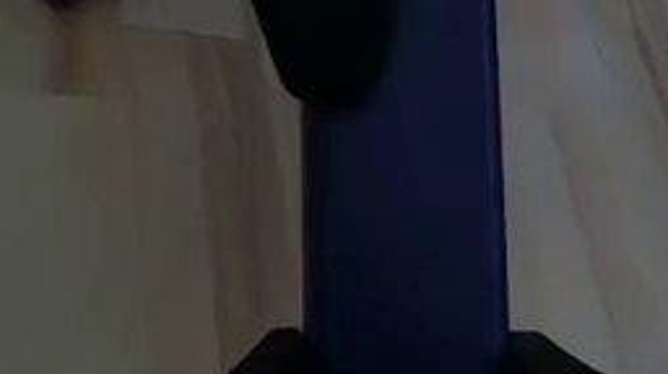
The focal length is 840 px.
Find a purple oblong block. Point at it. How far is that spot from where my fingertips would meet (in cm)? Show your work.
Where the fingertips would meet: pixel (401, 368), depth ~ 10.9 cm
Purple oblong block: pixel (404, 175), depth ~ 9.9 cm
Forward = object depth - fingertip depth = 9.9 - 10.9 = -1.0 cm
Right of the fingertips ~ -0.1 cm
Down from the fingertips ~ -2.4 cm
Total distance = sqrt(forward**2 + right**2 + down**2) = sqrt((-1.0)**2 + (-0.1)**2 + (-2.4)**2) = 2.6 cm
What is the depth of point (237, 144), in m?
0.256
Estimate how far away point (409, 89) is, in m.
0.101
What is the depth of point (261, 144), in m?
0.260
